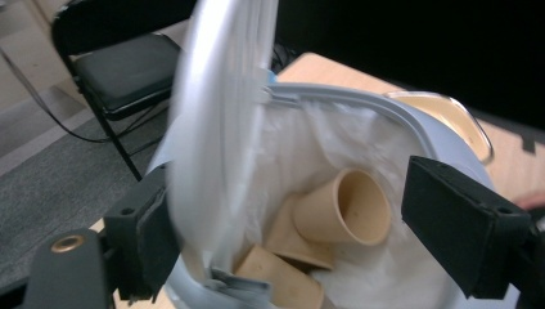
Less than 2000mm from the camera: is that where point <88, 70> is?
yes
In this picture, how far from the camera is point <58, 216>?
1133mm
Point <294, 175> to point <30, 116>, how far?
1759mm
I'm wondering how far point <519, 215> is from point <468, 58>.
1157mm
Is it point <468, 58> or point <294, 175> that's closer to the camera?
point <294, 175>
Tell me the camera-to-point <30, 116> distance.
1464mm
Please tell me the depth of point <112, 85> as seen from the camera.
979mm
